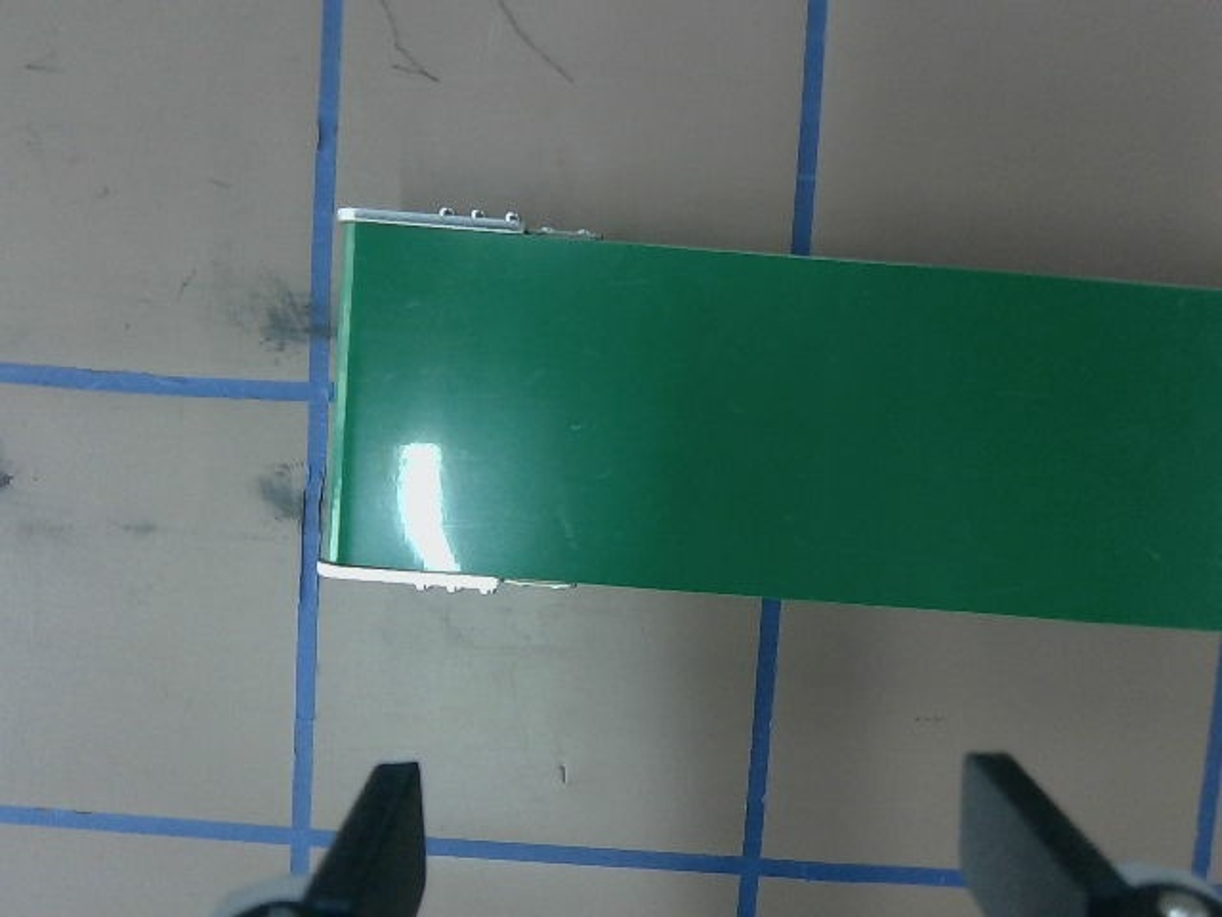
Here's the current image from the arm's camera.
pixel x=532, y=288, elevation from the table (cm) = 6.8
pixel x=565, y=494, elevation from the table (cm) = 6.9
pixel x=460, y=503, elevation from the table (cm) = 7.0
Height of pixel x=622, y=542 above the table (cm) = 7.0
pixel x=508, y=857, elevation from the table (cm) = 0.0
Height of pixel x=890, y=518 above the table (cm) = 6.9
